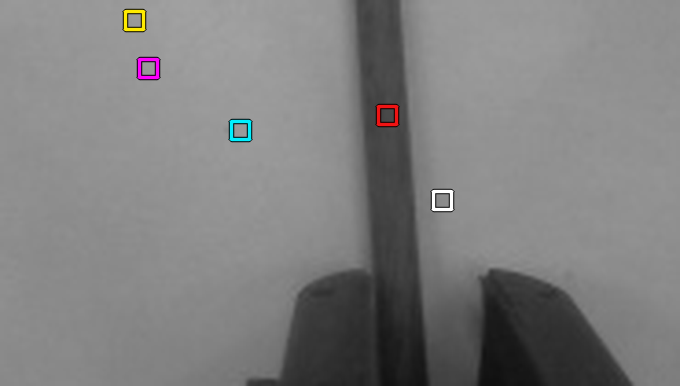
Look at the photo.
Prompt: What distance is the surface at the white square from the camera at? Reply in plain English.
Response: About 11.2cm from the camera.

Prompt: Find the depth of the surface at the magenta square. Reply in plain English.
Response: 11.5cm.

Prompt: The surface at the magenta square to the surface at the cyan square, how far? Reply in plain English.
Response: roughly 1.6cm

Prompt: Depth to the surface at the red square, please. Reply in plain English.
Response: Maybe 11.2cm.

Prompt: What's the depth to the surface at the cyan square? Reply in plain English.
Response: Looks like 11.4cm.

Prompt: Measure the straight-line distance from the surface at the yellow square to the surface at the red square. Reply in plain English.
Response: It's about 3.8cm.

